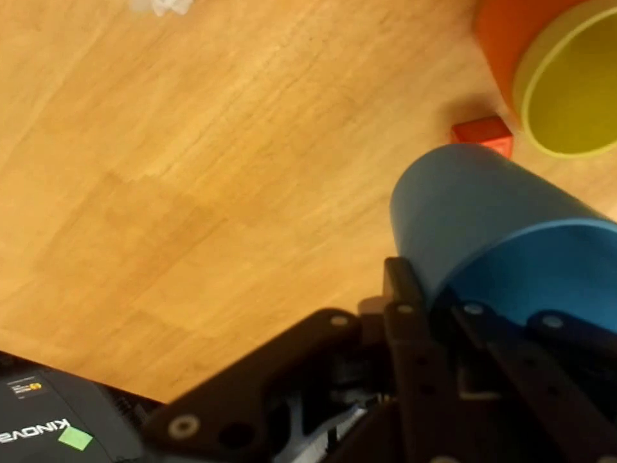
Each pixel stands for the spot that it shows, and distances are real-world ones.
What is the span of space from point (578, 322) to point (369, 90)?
0.243 meters

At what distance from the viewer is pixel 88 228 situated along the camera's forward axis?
39.8cm

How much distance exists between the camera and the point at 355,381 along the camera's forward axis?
4.83 inches

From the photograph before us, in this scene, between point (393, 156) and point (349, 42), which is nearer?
point (349, 42)

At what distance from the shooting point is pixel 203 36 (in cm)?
29.5

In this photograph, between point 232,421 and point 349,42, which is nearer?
point 232,421

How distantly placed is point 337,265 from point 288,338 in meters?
0.342

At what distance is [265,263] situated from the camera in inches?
17.43

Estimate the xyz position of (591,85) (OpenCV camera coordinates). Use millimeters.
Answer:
(162, -83, 265)

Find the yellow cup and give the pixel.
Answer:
(608, 83)

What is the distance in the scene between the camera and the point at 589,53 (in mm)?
272

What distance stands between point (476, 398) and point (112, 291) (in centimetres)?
42.3

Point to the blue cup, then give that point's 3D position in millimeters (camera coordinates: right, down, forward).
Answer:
[483,199], at (57, -10, 151)

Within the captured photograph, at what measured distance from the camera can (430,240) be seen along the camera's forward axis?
6.13 inches

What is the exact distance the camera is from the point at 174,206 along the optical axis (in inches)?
15.28

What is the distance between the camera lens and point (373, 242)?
43.4cm

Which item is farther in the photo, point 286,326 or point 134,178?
point 286,326

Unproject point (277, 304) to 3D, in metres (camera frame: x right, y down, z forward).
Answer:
(-0.031, 0.075, 0.488)

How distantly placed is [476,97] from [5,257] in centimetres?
40.7
